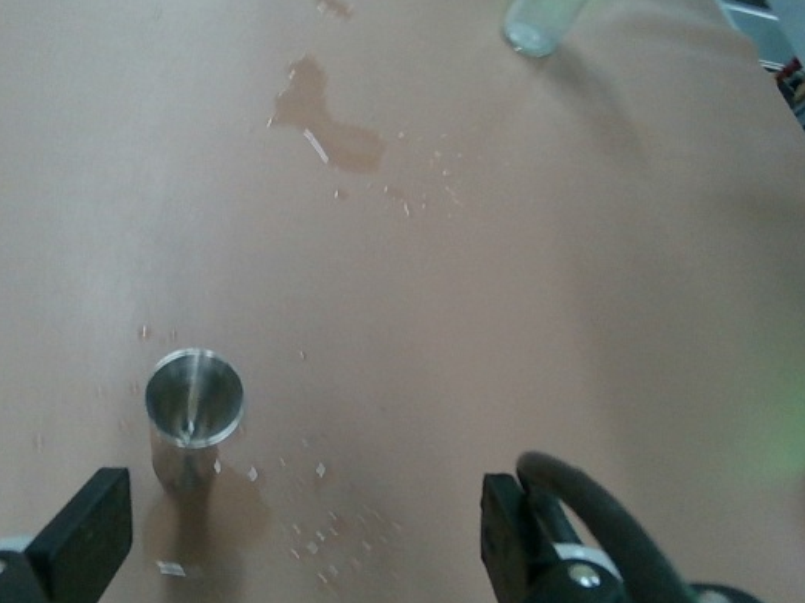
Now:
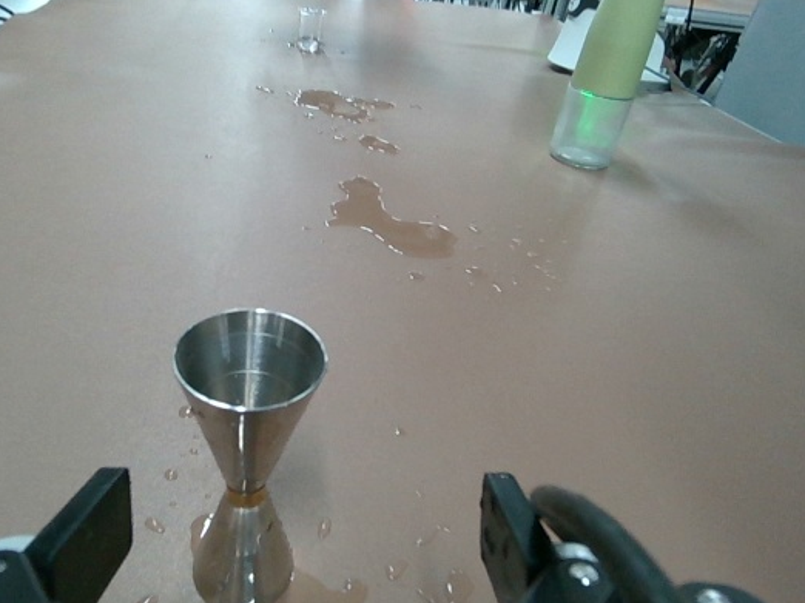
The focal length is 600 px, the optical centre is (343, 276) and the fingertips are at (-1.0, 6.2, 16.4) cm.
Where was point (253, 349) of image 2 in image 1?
[198, 383]
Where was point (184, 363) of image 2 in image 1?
[149, 405]
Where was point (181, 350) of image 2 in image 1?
[146, 396]
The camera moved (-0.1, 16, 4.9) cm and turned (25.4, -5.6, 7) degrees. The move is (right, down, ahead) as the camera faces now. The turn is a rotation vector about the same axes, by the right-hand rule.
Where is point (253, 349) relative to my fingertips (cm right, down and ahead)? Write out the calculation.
Match in image 1: (198, 383)
Lens distortion: small
With the camera's turn undone = (198, 383) rotated by (-25.4, 5.6, -7) degrees = (271, 716)
Parallax in y = 716 - 349 = 367 px
Pixels from centre = 716 - 276 = 440 px
Depth = (focal length * move down - pixels from centre * move ahead) / parallax = (600 * 16 - 440 * 4.9) / 367 = (9600 - 2156) / 367 = 7444 / 367 = 20.3 cm
Right of the camera = (x - centre x) * depth / focal length = (253 - 343) * 20.3 / 600 = -3.0 cm
Down from the camera = (y - centre y) * depth / focal length = (349 - 276) * 20.3 / 600 = 2.5 cm
From the fingertips = (right, down, depth) - fingertips = (-3.0, 2.5, 20.3) - (-1.0, 6.2, 16.4) = (-2.0, -3.7, 3.9) cm
Between the fingers? no
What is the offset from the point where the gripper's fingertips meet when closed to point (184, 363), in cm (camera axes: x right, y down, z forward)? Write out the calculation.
Match in image 1: (149, 405)
Lens distortion: small
With the camera's turn undone = (149, 405) rotated by (-25.4, 5.6, -7) degrees = (214, 754)
Parallax in y = 754 - 363 = 391 px
Pixels from centre = 754 - 276 = 478 px
Depth = (focal length * move down - pixels from centre * move ahead) / parallax = (600 * 16 - 478 * 4.9) / 391 = (9600 - 2342.2) / 391 = 7257.8 / 391 = 18.6 cm
Right of the camera = (x - centre x) * depth / focal length = (184 - 343) * 18.6 / 600 = -4.9 cm
Down from the camera = (y - centre y) * depth / focal length = (363 - 276) * 18.6 / 600 = 2.7 cm
From the fingertips = (right, down, depth) - fingertips = (-4.9, 2.7, 18.6) - (-1.0, 6.2, 16.4) = (-3.9, -3.5, 2.2) cm
Between the fingers? no
